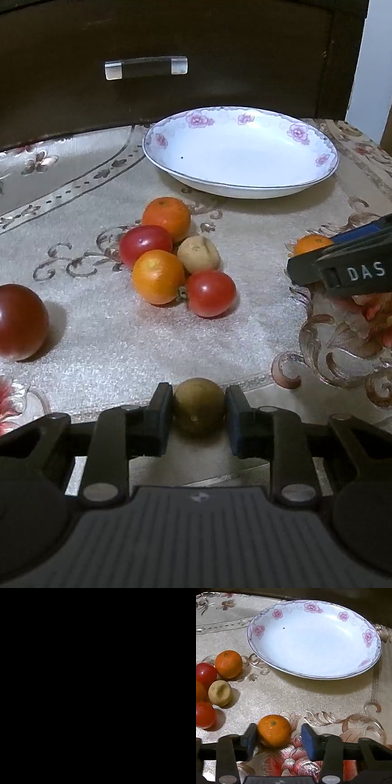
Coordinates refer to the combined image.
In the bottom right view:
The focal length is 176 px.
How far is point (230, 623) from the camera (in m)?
0.295
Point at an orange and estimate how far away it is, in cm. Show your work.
Pixel: (274, 733)
Opposite edges: (275, 714), (275, 748)
Size in pixels = 748 - 714 = 34 px
Actual size ≈ 3.1 cm
Distance from the camera = focal length · actual size / size in pixels = 176 · 3.1 / 34 = 16.0 cm
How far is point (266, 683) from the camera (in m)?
0.209
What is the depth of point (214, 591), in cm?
38.4
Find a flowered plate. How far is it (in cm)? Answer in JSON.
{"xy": [254, 632], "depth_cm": 22.9}
